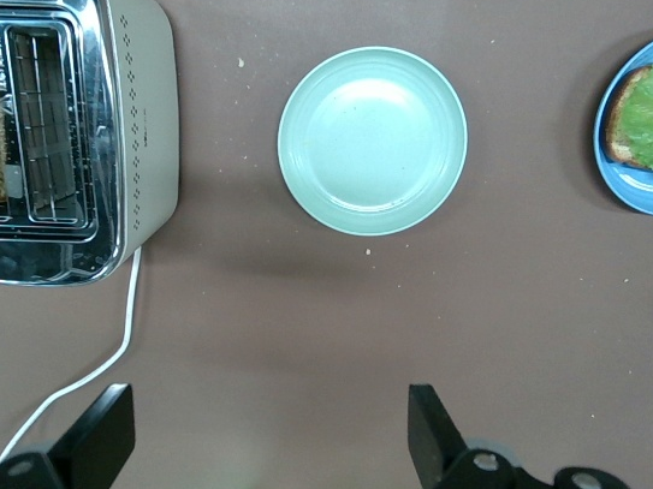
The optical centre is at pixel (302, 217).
Q: from the fingertips to the toaster, what's the x, y, z offset in centimeters? axes are x right, y down, z forward.
A: (-14.5, -18.1, 15.1)
